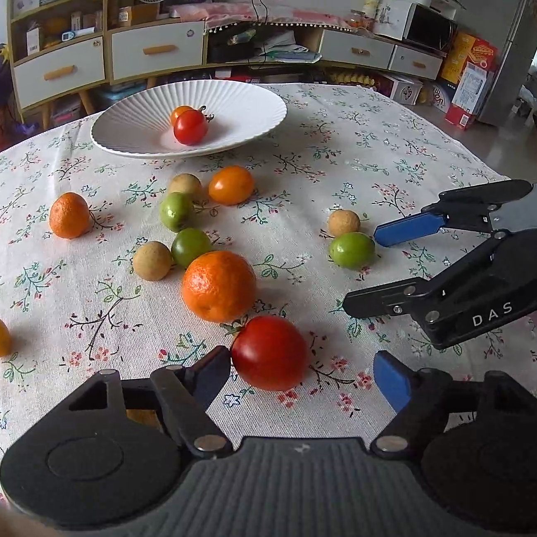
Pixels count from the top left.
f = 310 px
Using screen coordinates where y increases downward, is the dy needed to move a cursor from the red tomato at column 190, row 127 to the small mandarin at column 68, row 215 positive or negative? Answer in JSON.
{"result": "positive"}
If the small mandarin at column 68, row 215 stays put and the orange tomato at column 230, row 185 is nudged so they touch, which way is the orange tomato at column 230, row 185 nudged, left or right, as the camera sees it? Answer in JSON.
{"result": "left"}
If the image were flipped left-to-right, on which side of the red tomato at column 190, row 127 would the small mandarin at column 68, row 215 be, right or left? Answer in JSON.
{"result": "right"}
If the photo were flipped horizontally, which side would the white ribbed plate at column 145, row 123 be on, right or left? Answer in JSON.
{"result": "right"}
